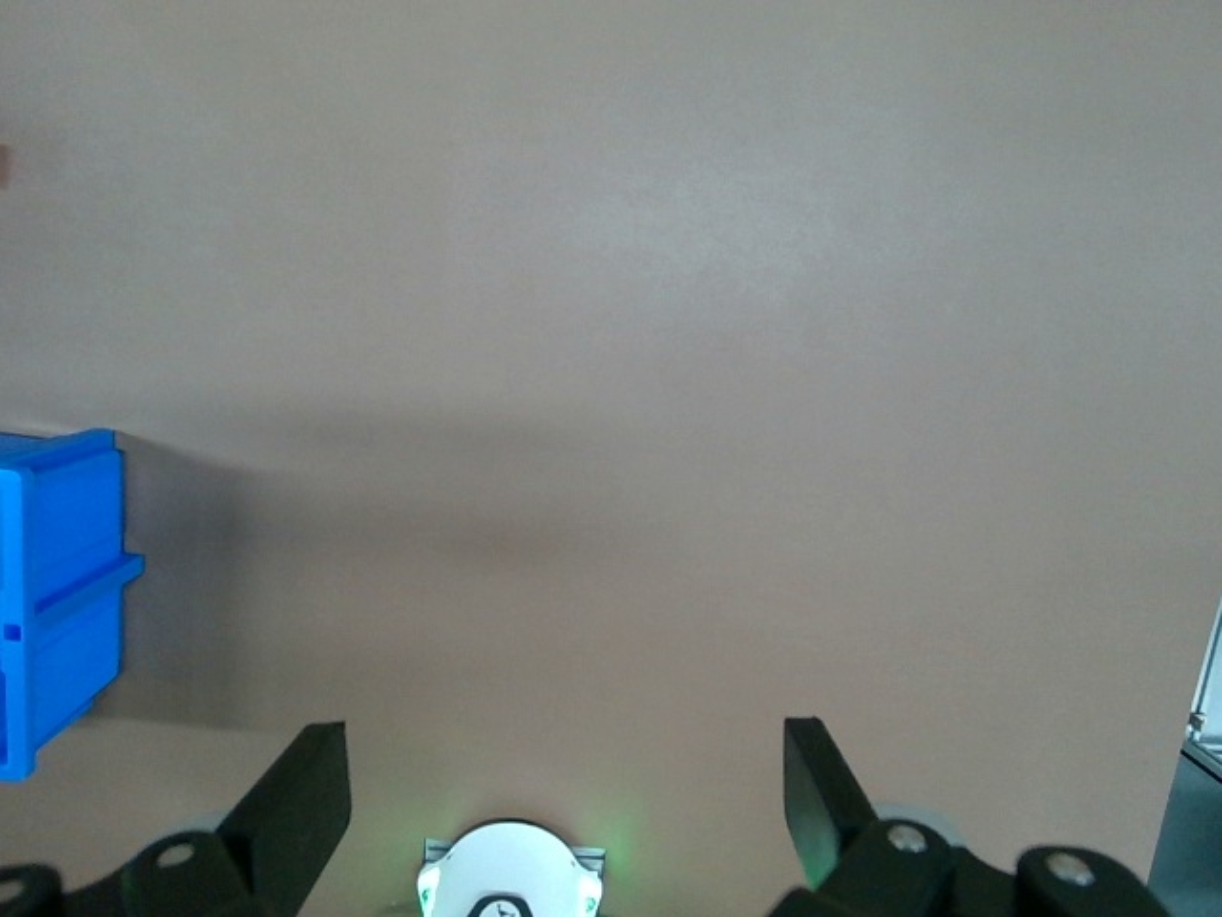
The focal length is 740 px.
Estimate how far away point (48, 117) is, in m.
0.61
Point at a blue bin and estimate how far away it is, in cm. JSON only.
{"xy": [65, 568], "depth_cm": 59.4}
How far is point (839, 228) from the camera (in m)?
0.63
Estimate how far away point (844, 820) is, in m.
0.11
